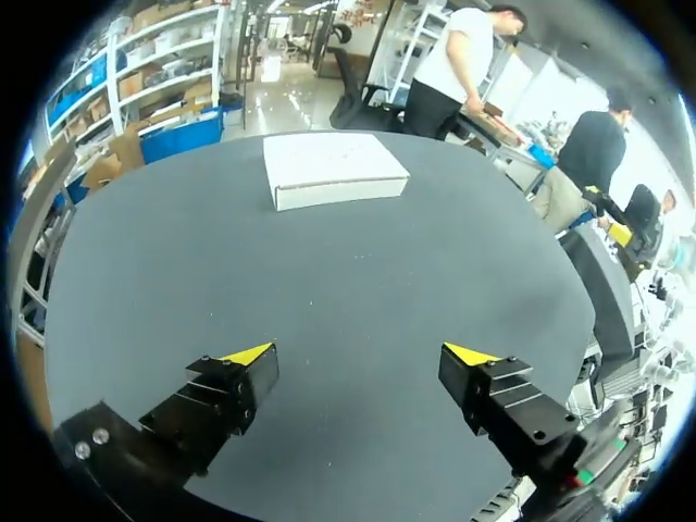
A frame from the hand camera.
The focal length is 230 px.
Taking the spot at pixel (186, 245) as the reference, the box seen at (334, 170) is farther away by 8 cm.
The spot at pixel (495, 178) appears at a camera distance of 55 cm.
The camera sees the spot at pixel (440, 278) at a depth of 29 cm.
